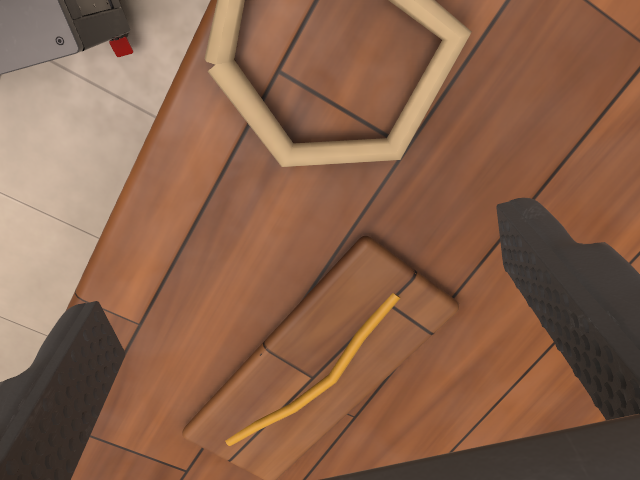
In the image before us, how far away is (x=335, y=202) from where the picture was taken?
352 mm

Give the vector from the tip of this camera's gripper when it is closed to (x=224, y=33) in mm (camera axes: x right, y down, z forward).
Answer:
(-45, -120, 135)

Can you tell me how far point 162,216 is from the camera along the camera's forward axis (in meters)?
0.353

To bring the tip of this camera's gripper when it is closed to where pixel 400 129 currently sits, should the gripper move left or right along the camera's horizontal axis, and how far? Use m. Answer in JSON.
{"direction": "right", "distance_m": 0.052}

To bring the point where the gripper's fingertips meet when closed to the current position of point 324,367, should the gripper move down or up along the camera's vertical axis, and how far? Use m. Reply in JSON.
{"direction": "down", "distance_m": 0.080}

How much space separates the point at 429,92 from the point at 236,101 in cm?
10.7

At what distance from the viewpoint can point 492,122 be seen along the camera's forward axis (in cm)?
33.2

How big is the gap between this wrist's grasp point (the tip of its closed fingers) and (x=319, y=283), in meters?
0.218

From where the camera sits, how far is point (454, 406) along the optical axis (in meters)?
0.434

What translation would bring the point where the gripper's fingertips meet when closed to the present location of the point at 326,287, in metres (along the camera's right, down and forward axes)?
(0.010, 0.020, 0.213)

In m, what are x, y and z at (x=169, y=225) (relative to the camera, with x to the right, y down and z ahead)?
(-0.097, -0.009, 0.356)

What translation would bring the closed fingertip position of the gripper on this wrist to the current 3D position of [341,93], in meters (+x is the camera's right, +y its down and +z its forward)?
(0.018, -0.097, 0.167)

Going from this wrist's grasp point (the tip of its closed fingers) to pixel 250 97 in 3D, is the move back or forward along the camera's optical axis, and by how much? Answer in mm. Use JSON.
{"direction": "forward", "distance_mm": 151}

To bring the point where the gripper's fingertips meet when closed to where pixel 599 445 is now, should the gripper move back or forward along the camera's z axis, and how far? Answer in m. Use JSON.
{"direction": "back", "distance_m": 0.093}

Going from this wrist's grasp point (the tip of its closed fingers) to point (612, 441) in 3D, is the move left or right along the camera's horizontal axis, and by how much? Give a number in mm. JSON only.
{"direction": "right", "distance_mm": 38}

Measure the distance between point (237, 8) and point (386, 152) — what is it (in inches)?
4.43

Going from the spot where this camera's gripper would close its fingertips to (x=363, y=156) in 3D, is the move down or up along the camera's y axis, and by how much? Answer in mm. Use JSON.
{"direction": "up", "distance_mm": 61}

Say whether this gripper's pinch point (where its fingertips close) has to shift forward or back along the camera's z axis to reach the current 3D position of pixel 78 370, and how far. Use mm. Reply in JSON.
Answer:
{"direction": "back", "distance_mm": 18}

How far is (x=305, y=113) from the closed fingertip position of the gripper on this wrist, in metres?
0.193
